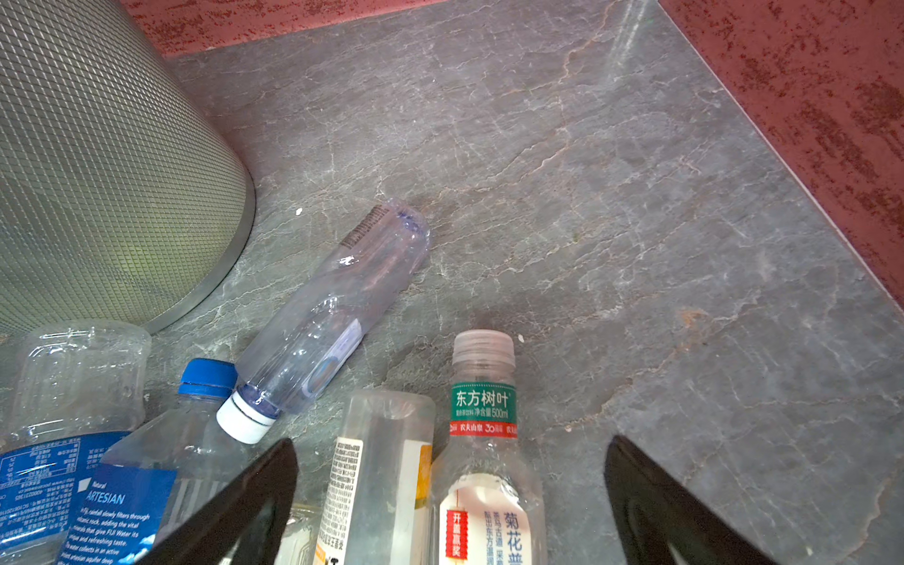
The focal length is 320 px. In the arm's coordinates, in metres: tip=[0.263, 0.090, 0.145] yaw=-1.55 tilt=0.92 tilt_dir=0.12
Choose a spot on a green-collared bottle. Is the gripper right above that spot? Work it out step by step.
Green-collared bottle: at (485, 407)
Going straight down, the gripper lands at: (462, 446)
Error right in the image ≈ 0.013 m
Error up in the image ≈ 0.019 m
Image right, in the arm's axes = (cos(yaw), sin(yaw)) = (cos(-1.55), sin(-1.55)) = (0.021, -1.000)
Image up, in the arm's axes = (-sin(yaw), cos(yaw)) = (1.000, 0.021)
Move = error right × image right + error up × image up = 0.013 × (0.021, -1.000) + 0.019 × (1.000, 0.021) = (0.019, -0.013) m
New position = tip + move = (0.263, 0.090) + (0.019, -0.013) = (0.282, 0.077) m
Distance to move = √(0.019² + (-0.013)²) = 0.023 m
Lined up (within 0.02 m)? 0.023 ≥ 0.02, so no
